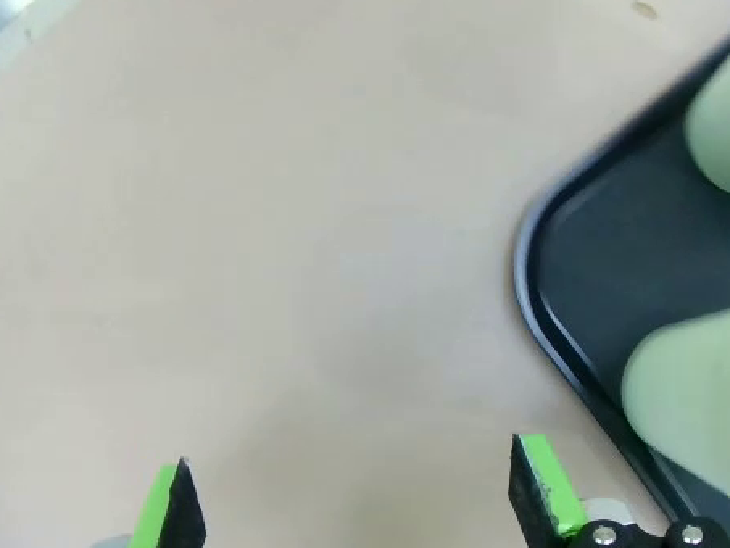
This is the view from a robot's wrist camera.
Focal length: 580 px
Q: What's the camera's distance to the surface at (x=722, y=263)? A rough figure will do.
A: About 27cm from the camera.
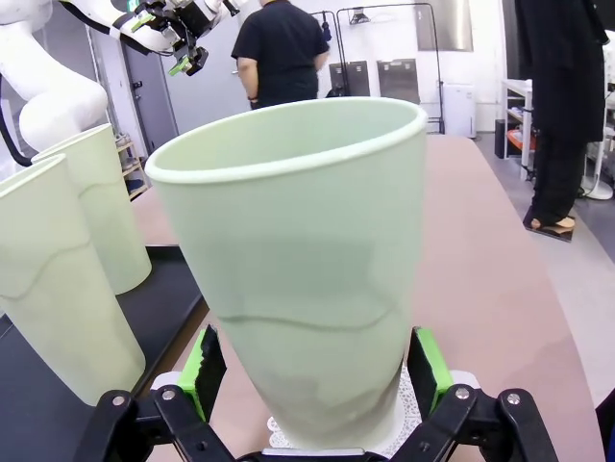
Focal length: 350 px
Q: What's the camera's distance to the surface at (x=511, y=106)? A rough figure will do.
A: About 247cm from the camera.
